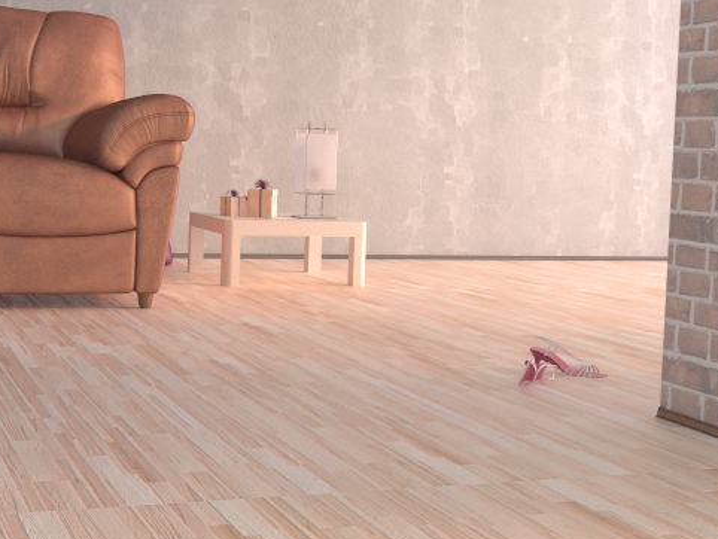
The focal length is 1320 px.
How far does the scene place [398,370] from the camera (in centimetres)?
309

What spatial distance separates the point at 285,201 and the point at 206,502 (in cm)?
412

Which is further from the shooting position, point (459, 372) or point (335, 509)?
point (459, 372)

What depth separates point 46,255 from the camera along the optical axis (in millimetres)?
3866

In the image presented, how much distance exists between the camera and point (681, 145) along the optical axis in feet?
8.48

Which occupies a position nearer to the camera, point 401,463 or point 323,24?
point 401,463

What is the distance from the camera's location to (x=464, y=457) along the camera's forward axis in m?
2.24

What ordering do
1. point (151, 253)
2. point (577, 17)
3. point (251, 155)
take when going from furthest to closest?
point (577, 17), point (251, 155), point (151, 253)

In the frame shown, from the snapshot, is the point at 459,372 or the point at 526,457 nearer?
the point at 526,457

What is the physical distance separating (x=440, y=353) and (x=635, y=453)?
1.08m

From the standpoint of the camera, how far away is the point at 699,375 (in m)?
2.54

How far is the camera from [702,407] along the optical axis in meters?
2.53

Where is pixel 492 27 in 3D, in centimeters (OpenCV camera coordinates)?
(64, -115, 626)

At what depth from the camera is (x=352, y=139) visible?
6052 millimetres

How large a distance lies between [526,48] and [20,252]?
324 cm

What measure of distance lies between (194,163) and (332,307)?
1776 mm

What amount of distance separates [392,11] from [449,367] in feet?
10.6

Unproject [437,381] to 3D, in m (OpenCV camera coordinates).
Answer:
(0.17, 0.25, 2.96)

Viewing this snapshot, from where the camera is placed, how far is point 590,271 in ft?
19.5

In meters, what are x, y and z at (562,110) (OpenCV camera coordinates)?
(0.99, -0.78, 6.45)

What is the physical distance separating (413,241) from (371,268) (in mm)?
617

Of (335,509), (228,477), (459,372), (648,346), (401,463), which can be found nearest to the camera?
(335,509)

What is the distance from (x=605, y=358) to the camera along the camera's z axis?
11.2ft
